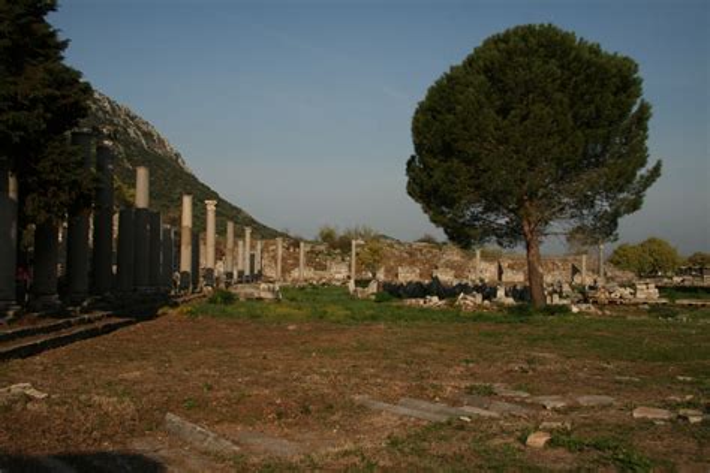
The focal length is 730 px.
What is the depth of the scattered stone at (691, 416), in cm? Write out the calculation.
Edge pixels: (677, 414), (705, 417)
Actual size ≈ 28.1 cm
Size in the image = √((705 − 677)² + (417 − 414)²) = 28 px
Depth = focal length × actual size ÷ size in the image = 730 × 28.1 ÷ 28 = 732.6 cm
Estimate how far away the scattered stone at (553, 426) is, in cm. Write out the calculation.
Edge pixels: (538, 426), (571, 426)
Actual size ≈ 32.0 cm
Size in the image = 571 − 538 = 33 px
Depth = focal length × actual size ÷ size in the image = 730 × 32.0 ÷ 33 = 707.9 cm
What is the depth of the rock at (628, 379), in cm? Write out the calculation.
Edge pixels: (614, 379), (640, 379)
Actual size ≈ 38.5 cm
Size in the image = 640 − 614 = 26 px
Depth = focal length × actual size ÷ size in the image = 730 × 38.5 ÷ 26 = 1081.0 cm
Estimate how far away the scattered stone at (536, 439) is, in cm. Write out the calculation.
Edge pixels: (526, 439), (551, 439)
Actual size ≈ 21.7 cm
Size in the image = 551 − 526 = 25 px
Depth = focal length × actual size ÷ size in the image = 730 × 21.7 ÷ 25 = 633.6 cm
